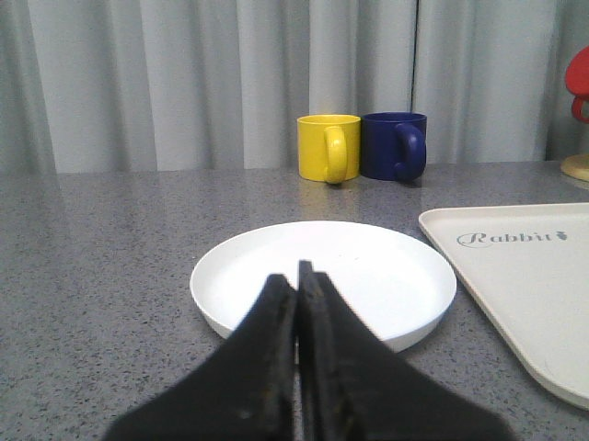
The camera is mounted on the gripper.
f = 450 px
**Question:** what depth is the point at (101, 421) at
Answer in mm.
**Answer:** 221 mm

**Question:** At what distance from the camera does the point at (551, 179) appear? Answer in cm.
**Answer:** 58.8 cm

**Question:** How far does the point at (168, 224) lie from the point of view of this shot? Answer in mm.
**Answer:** 476 mm

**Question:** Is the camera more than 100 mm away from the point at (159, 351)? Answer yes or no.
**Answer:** Yes

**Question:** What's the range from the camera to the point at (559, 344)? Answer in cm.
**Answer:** 26.4 cm

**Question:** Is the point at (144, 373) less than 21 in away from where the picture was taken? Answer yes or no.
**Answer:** Yes

